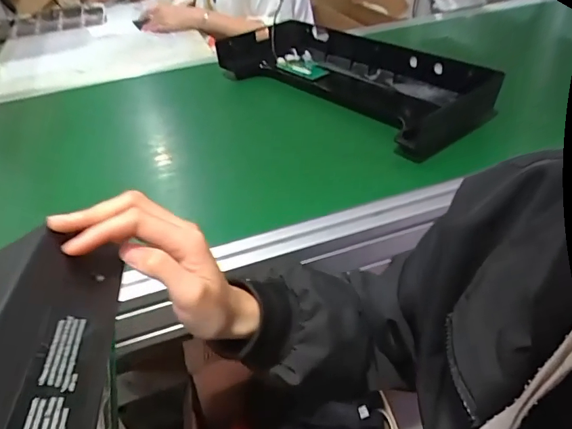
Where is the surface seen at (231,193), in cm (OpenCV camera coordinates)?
(-10.1, -3.9, 83.8)

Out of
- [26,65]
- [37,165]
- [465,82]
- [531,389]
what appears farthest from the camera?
[26,65]

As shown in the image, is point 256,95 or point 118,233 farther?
point 256,95

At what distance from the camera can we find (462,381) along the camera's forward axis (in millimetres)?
244

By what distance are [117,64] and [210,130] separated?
460 millimetres

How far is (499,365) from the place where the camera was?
225 millimetres

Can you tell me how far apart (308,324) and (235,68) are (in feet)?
2.19

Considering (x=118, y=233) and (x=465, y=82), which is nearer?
(x=118, y=233)

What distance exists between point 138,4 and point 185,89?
2.066ft

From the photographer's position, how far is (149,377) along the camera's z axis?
1.00 meters

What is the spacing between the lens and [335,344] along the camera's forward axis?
0.35 m

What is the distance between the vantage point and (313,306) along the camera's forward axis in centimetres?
35.7

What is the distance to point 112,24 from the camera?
3.794ft

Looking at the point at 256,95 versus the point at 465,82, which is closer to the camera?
the point at 465,82

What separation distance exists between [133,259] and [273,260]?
0.762ft

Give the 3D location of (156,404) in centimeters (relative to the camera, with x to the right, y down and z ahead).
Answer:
(-33.1, 48.3, 113.9)

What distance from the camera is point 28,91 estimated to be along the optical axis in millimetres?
916

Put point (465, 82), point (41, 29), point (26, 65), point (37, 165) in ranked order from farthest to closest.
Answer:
point (41, 29)
point (26, 65)
point (37, 165)
point (465, 82)

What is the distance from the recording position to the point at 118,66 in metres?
1.09

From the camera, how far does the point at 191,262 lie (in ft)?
0.93

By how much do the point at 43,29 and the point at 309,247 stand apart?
1071 millimetres

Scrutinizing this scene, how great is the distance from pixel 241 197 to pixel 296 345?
51.1cm

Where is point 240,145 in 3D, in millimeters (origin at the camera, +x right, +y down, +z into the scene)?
(-80, -123, 793)
